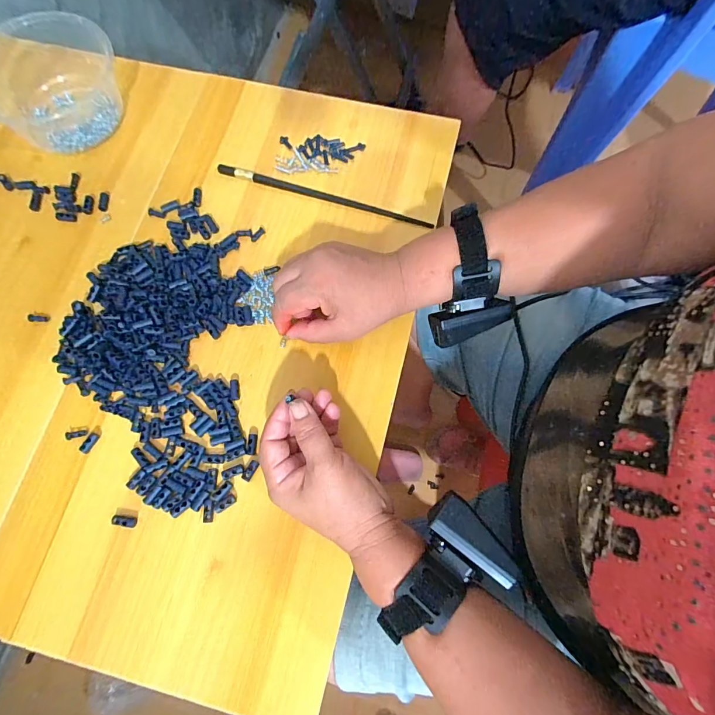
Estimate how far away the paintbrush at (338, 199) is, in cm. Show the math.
Edge pixels: (217, 167), (434, 225)
Actual size parallel to the image plane ≈ 22.8 cm
Size in pixels = √((434 − 217)² + (225 − 167)²) = 225 px
Focal length ≈ 380 px
Depth = focal length × actual size ÷ size in pixels = 380 × 22.8 ÷ 225 = 38.5 cm
